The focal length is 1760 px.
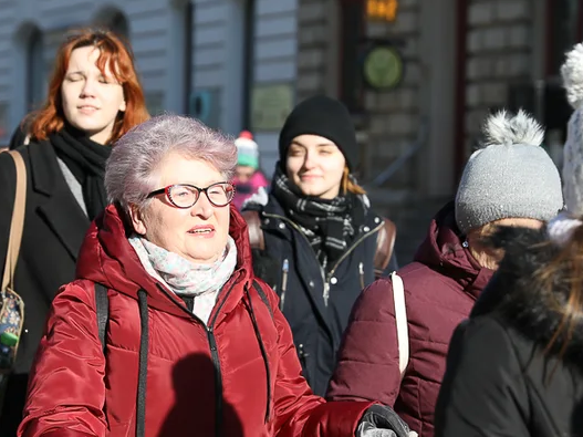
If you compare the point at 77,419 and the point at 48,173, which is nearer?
the point at 77,419

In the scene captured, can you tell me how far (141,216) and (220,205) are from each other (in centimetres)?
18

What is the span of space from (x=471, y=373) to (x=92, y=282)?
129 cm

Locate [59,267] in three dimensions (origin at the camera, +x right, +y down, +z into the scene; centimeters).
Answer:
(-68, 14, 512)

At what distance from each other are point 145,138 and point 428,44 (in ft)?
69.6

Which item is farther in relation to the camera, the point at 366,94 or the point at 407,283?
the point at 366,94

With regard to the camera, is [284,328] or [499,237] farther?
[284,328]

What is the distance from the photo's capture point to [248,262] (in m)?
3.89

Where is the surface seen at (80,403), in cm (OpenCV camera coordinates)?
(-43, 37, 354)

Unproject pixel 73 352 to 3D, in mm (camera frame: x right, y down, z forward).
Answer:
(-448, 275, 3599)

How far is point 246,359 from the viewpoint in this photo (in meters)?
3.77

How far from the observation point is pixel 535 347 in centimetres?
264

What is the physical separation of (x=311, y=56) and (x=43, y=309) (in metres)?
21.9

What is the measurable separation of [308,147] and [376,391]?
6.16 ft

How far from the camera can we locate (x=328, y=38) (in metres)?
26.6

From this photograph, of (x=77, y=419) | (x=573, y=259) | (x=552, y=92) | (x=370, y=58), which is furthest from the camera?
(x=370, y=58)

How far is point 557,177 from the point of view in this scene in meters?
4.09

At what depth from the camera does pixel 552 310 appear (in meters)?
2.61

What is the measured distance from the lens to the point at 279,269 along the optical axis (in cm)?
541

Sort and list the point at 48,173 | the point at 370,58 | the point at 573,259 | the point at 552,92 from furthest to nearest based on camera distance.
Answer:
the point at 370,58
the point at 552,92
the point at 48,173
the point at 573,259

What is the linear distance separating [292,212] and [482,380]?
292cm

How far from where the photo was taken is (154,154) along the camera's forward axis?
386 cm

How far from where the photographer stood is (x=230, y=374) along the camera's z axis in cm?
371
